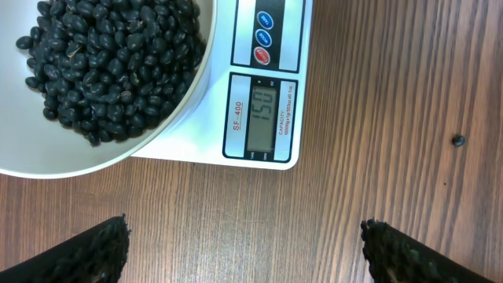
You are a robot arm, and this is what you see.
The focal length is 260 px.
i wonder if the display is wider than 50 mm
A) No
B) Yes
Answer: A)
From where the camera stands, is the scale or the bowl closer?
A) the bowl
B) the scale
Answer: A)
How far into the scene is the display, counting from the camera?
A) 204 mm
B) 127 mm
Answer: A)
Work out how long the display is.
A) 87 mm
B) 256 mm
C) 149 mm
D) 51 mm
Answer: D)
